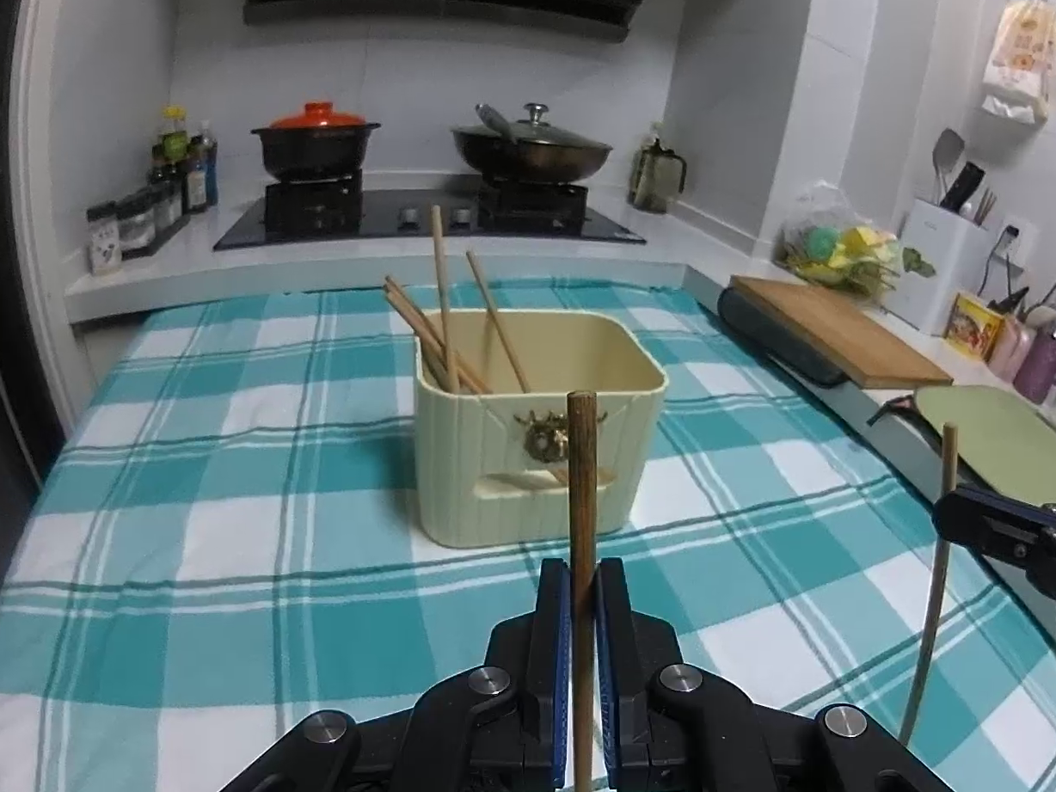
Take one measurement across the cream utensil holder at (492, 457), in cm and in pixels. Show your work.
True size ~ 15.3 cm
Edge pixels: (415, 428), (654, 428)
Size in pixels = 654 - 415 = 239 px
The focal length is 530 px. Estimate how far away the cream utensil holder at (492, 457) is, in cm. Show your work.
Distance from the camera = focal length * true size / size in pixels = 530 * 15.3 / 239 = 33.9 cm
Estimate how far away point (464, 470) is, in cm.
32.1
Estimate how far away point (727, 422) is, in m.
0.552
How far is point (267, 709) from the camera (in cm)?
23.1
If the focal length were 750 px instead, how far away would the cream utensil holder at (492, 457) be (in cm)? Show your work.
Distance from the camera = focal length * true size / size in pixels = 750 * 15.3 / 239 = 48.0 cm
